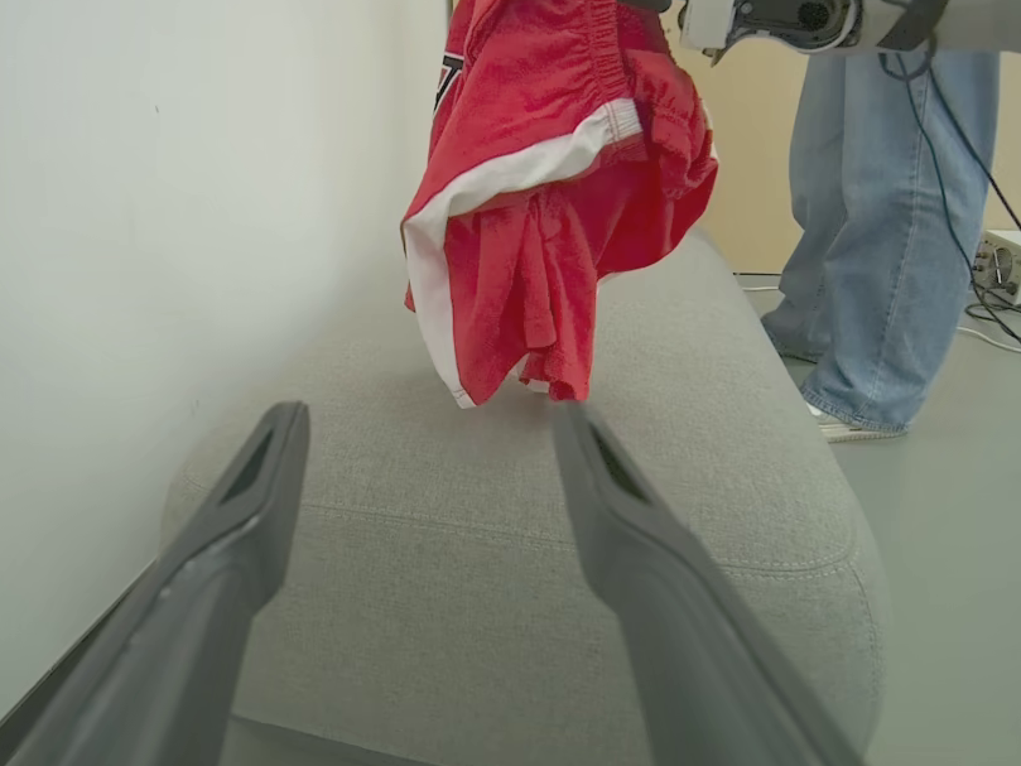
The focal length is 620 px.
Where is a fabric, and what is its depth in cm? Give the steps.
Position in the image: (877, 269)
Edges: (847, 421), (903, 85)
Size in pixels = sqrt((903 - 847)^2 + (421 - 85)^2) = 341 px
Real size ≈ 55.4 cm
Distance from the camera = focal length * real size / size in pixels = 620 * 55.4 / 341 = 100.7 cm
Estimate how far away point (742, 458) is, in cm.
47.3
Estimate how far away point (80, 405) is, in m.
0.723
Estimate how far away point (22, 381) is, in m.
0.650
